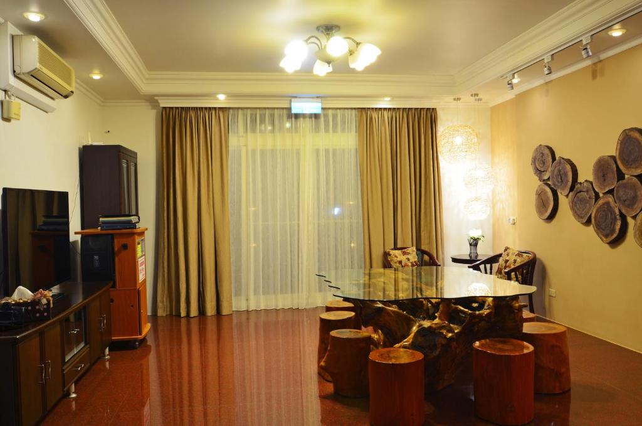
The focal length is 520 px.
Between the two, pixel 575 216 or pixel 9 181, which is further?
pixel 575 216

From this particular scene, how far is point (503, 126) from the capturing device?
22.2ft

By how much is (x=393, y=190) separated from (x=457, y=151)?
954mm

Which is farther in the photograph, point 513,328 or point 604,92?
point 604,92

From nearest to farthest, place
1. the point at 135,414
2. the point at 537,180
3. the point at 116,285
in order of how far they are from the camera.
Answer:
the point at 135,414, the point at 116,285, the point at 537,180

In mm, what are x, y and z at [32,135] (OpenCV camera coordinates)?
(-2407, -643, 4305)

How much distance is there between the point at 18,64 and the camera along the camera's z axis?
12.1 ft

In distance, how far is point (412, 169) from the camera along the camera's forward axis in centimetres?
677

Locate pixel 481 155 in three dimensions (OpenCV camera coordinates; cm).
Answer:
(221, -79, 710)

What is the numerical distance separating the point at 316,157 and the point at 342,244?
3.88 ft

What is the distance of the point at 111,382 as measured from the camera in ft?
13.2

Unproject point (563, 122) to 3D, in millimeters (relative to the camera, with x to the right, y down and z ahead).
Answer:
(2523, -944, 5363)

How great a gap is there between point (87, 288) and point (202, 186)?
228 cm

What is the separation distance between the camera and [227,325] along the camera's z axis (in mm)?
5867

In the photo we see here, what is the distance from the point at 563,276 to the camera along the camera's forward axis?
5.47m

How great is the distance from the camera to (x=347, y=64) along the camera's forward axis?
581cm

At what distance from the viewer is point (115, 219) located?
16.2 ft

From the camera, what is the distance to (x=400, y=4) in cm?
412

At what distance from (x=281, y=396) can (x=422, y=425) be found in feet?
3.38

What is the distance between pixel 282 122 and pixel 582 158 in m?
3.52

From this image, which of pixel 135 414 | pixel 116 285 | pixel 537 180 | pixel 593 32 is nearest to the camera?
pixel 135 414

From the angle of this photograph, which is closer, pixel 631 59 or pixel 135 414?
pixel 135 414

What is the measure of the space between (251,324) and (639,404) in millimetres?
3784
